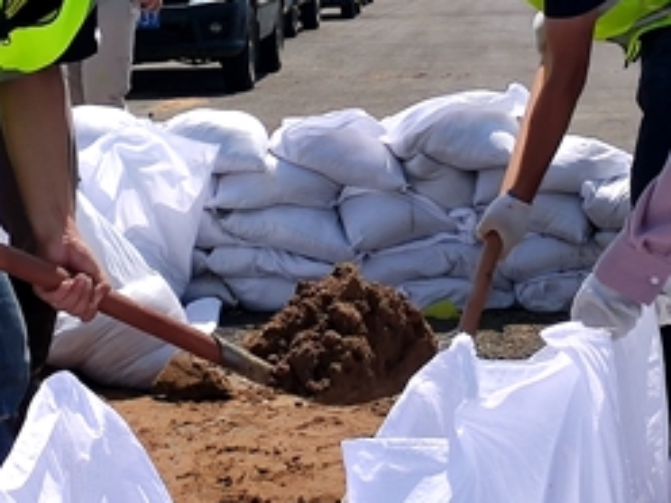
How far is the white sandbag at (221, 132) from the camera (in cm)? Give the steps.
Opposite edges: (165, 127), (265, 127)
Physical size ~ 30.3 cm
Size in the image = 265 - 165 = 100 px
Focal length ~ 1830 px
Depth = focal length * physical size / size in the image = 1830 * 30.3 / 100 = 554.5 cm
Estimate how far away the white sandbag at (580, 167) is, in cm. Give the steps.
Opposite edges: (549, 163), (630, 167)
Physical size ~ 23.5 cm
Size in the image = sqrt((630 - 549)**2 + (167 - 163)**2) = 81 px
Depth = focal length * physical size / size in the image = 1830 * 23.5 / 81 = 530.9 cm
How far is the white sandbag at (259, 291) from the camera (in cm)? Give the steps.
Opposite edges: (224, 282), (296, 282)
Physical size ~ 21.0 cm
Size in the image = 296 - 224 = 72 px
Depth = focal length * physical size / size in the image = 1830 * 21.0 / 72 = 533.8 cm
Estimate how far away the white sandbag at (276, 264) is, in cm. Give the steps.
Opposite edges: (204, 262), (332, 267)
Physical size ~ 37.5 cm
Size in the image = sqrt((332 - 204)**2 + (267 - 262)**2) = 128 px
Depth = focal length * physical size / size in the image = 1830 * 37.5 / 128 = 536.1 cm
